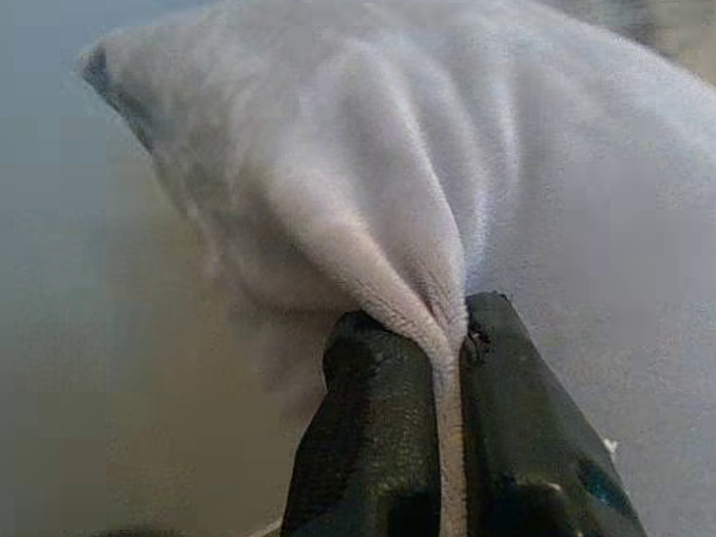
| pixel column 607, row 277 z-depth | 10.9 centimeters. |
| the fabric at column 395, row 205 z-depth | 9.5 centimeters. |
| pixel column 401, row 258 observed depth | 8.7 centimeters. |
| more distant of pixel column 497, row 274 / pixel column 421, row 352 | Pixel column 497, row 274. |
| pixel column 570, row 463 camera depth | 6.2 centimeters. |
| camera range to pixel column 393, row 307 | 8.1 centimeters. |
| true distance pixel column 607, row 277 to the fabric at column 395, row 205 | 4.5 centimeters. |
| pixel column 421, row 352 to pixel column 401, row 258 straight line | 1.6 centimeters. |
